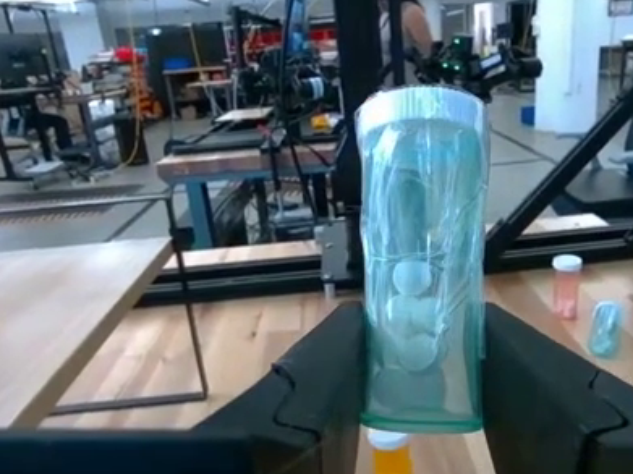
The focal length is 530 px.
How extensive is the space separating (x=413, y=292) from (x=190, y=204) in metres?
1.743

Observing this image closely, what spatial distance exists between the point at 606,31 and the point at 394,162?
523.0cm

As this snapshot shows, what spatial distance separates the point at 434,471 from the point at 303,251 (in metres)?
0.444

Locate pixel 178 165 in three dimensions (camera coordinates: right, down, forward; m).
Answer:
(-0.427, -0.225, 1.717)

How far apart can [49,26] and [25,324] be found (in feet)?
17.120

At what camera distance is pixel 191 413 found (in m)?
0.456

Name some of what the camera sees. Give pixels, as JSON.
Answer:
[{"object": "green see-through medicine bottle", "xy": [420, 249]}]

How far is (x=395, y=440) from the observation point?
299 mm

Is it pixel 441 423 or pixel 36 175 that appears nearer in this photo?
pixel 441 423

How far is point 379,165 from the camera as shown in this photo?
0.326 ft

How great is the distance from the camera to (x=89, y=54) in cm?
482.3

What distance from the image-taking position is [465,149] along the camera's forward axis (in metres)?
0.096

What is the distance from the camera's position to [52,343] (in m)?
0.279

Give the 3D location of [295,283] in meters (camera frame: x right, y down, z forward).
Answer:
(-0.024, 0.058, 0.657)

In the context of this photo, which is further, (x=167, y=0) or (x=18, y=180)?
(x=18, y=180)

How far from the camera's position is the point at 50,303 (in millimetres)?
331

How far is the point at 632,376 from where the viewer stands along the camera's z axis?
1.350 ft

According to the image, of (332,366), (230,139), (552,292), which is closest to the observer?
(332,366)
